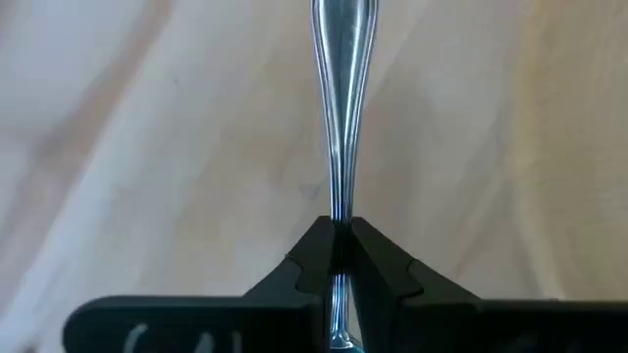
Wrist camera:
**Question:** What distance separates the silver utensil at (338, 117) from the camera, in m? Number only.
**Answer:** 0.098

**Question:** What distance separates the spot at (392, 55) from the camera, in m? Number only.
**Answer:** 0.127

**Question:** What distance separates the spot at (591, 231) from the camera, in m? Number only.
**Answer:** 0.127

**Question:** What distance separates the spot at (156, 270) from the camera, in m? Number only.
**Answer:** 0.136

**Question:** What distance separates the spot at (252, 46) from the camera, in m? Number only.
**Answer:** 0.129

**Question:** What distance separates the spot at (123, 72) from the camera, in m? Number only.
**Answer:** 0.131

